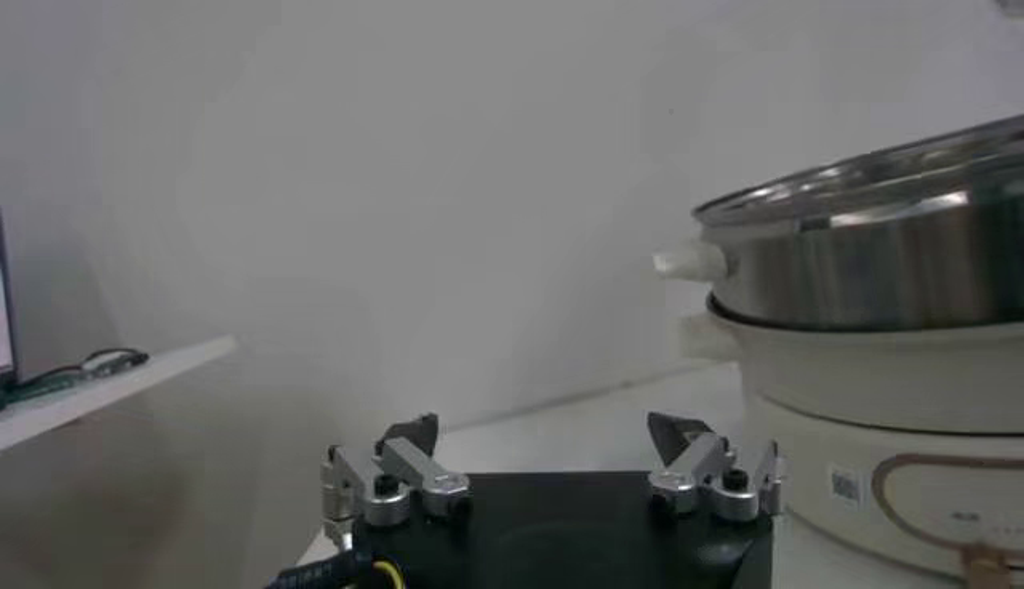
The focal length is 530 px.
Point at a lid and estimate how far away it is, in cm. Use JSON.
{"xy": [893, 183], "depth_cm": 23.7}
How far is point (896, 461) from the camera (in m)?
0.272
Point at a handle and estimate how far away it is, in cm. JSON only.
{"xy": [695, 263], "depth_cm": 35.4}
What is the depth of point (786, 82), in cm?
61.3
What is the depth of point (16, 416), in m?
0.396
